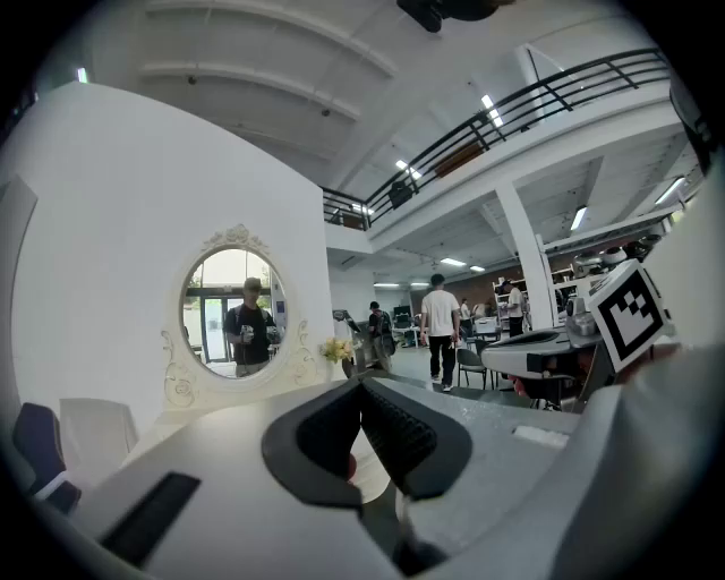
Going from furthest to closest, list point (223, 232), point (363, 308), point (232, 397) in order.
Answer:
point (363, 308)
point (223, 232)
point (232, 397)

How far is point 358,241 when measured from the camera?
3.14m

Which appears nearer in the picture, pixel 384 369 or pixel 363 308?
pixel 384 369

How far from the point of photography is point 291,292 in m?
0.77

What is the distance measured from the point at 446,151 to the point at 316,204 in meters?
2.89

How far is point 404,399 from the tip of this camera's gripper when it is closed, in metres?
0.04

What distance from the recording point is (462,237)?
343.5 cm

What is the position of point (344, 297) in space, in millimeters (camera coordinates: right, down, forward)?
(-425, 157, 4126)

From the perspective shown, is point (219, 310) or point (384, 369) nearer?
point (219, 310)

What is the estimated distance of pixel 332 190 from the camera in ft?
10.17

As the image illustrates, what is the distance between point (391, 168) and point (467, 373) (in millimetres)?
4966

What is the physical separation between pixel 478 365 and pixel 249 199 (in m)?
3.04

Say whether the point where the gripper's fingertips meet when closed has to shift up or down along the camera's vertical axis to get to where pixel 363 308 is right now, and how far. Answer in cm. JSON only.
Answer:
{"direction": "down", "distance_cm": 40.8}

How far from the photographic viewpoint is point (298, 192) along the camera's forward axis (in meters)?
0.93

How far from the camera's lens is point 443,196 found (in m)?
2.08

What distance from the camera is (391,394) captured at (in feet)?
0.27

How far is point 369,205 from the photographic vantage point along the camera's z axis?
3657mm

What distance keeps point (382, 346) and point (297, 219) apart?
3.39m

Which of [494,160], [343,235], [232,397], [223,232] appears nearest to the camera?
[232,397]

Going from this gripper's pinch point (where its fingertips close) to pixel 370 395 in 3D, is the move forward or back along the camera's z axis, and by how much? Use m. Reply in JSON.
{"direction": "back", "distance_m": 0.020}

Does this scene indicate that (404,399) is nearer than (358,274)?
Yes

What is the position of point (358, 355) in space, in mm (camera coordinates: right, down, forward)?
(-95, 1559, 4004)

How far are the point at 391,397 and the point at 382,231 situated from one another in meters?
3.19

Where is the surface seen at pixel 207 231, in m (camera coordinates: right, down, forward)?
(-0.661, -0.254, 0.565)

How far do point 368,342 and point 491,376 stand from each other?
8.964 feet

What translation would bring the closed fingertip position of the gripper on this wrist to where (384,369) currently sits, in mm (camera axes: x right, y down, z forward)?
(506, 1787, 3654)

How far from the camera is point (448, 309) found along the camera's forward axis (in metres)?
2.26
